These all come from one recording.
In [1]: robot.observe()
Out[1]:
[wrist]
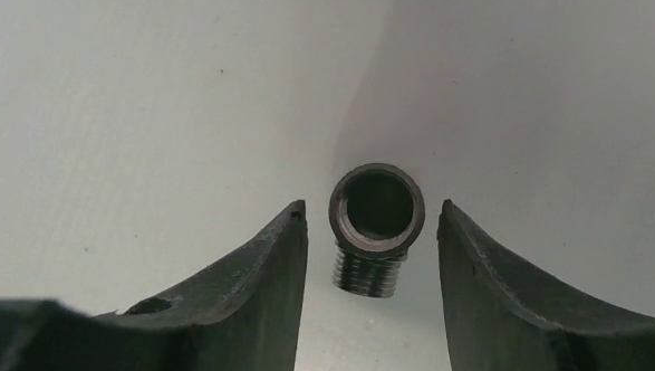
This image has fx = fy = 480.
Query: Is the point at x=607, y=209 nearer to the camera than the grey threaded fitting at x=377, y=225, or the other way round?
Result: The grey threaded fitting at x=377, y=225
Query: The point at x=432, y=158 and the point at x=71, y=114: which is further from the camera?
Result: The point at x=71, y=114
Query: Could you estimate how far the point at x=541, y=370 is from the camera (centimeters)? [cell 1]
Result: 5.6 cm
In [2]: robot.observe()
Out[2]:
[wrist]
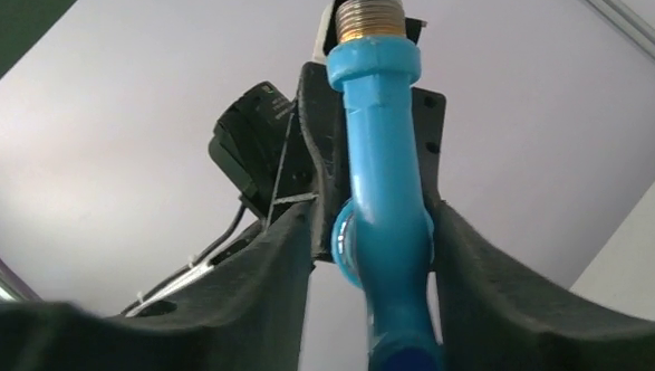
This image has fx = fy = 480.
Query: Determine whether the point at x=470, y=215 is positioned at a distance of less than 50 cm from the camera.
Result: Nope
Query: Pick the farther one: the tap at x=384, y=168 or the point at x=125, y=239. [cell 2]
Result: The point at x=125, y=239
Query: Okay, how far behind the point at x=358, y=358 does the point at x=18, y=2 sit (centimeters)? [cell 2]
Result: 23.1 cm
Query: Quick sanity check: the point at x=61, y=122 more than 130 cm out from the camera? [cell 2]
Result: Nope
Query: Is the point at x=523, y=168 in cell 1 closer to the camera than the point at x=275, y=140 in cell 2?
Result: Yep
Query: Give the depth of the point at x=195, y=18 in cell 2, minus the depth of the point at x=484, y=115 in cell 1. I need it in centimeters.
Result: 67.2 cm
